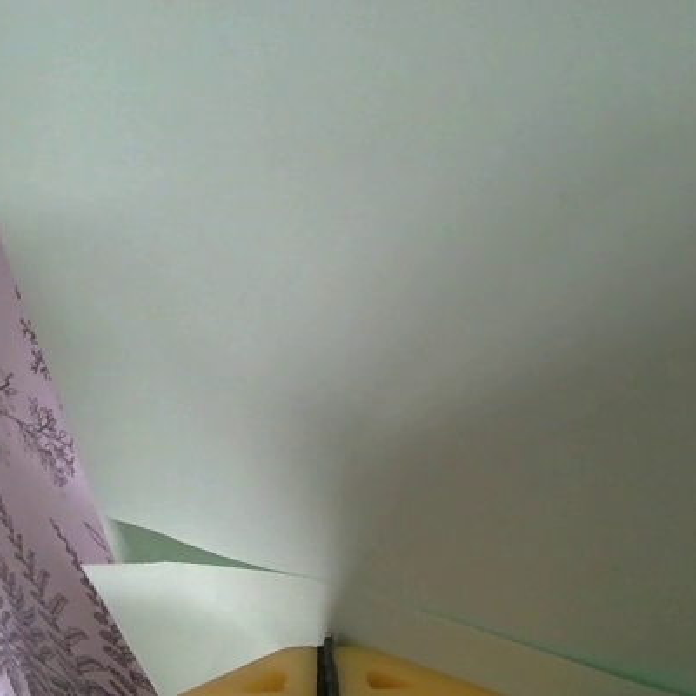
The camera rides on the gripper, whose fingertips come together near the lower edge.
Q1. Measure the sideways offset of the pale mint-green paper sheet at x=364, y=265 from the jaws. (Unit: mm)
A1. 3 millimetres to the right

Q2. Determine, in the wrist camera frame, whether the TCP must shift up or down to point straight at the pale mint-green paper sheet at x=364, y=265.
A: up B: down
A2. A

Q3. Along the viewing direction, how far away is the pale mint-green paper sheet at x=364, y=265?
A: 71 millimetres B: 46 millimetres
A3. A

